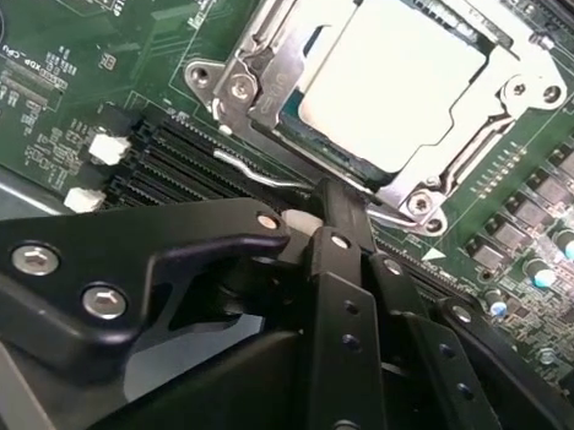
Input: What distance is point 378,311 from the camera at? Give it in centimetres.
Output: 10.6 cm
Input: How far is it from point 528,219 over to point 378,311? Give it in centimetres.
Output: 8.9 cm
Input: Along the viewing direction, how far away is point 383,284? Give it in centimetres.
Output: 11.3 cm
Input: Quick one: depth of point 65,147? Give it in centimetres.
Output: 16.5 cm
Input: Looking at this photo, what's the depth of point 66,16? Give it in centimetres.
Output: 14.6 cm
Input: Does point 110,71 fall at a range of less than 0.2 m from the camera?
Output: yes
